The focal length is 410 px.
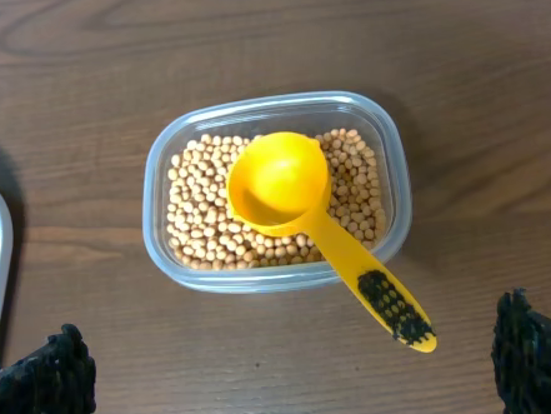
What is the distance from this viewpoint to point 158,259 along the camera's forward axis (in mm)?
241

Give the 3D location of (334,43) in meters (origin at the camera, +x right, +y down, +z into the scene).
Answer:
(0.052, -0.144, 0.356)

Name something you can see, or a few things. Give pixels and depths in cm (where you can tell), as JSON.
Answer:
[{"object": "clear tub", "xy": [271, 280]}, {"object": "yellow scoop", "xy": [311, 218], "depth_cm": 22.8}]

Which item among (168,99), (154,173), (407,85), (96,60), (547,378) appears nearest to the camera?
(547,378)

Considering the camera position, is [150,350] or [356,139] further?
[150,350]

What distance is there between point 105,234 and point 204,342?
0.399ft

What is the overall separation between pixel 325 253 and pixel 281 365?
106 millimetres

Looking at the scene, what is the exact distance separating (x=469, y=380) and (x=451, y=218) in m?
0.110

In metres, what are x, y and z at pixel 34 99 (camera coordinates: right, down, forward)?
(-0.232, -0.103, 0.389)

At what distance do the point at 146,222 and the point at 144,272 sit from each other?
3.21 inches

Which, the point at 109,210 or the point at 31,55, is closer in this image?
the point at 109,210

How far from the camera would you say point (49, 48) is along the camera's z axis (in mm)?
407

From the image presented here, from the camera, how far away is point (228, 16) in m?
0.384

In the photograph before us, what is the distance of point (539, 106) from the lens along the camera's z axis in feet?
1.020

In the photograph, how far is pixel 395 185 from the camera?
0.767ft

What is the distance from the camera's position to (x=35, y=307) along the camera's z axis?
321 mm

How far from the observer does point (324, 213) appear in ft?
0.743

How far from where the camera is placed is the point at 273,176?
269mm
